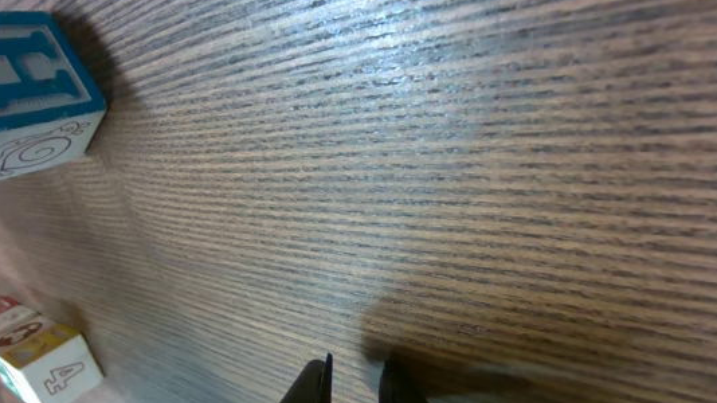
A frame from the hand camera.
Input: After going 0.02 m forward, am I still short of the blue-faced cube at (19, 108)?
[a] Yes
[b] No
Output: a
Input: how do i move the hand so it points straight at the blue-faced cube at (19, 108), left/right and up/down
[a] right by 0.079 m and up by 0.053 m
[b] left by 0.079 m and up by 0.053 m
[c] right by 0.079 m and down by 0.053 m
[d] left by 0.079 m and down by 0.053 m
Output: b
